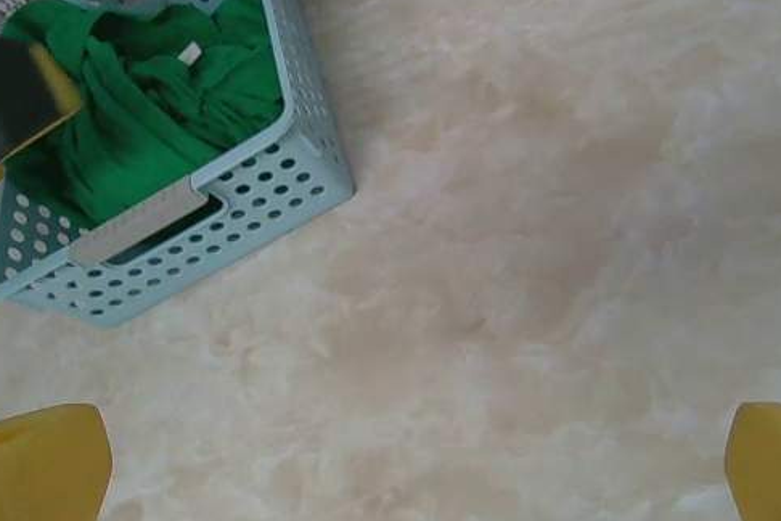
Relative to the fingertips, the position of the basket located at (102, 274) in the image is higher.
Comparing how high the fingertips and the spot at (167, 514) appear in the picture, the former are higher.
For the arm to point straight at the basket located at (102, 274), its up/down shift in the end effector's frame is 12 cm down.
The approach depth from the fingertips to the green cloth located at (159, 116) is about 28 cm.
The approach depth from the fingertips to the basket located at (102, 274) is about 23 cm.
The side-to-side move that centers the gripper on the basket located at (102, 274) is 18 cm to the left.
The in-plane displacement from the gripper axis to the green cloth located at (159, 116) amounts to 15 cm to the left and 4 cm down.
